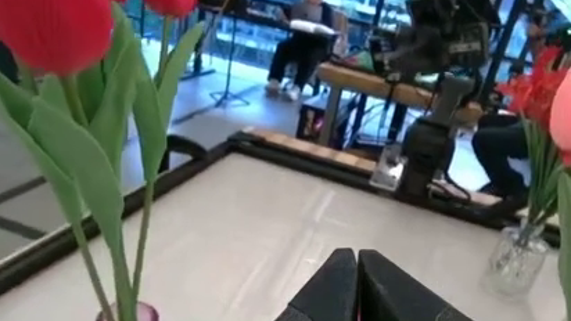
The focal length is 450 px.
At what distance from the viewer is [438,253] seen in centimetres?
65.7

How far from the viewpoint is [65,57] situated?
140 millimetres

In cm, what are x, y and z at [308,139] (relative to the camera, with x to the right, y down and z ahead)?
(14.6, -13.0, 280.7)

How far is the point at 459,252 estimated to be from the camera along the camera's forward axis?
2.208 feet

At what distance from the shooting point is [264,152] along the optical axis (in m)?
0.894

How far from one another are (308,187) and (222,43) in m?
3.891

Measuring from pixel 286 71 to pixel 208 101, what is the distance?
745mm

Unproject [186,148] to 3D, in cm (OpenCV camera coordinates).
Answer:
(-17.0, -1.9, 79.3)

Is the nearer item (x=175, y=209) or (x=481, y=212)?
(x=175, y=209)

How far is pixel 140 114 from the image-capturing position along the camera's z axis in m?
0.271

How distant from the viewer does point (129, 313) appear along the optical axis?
0.282 m

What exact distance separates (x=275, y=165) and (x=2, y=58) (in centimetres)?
306.0

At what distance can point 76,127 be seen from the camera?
17.1 cm

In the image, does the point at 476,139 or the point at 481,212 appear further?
the point at 476,139

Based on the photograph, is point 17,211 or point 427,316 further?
point 17,211

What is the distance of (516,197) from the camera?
774 mm

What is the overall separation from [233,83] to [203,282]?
4041 mm

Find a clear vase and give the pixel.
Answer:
(517, 262)
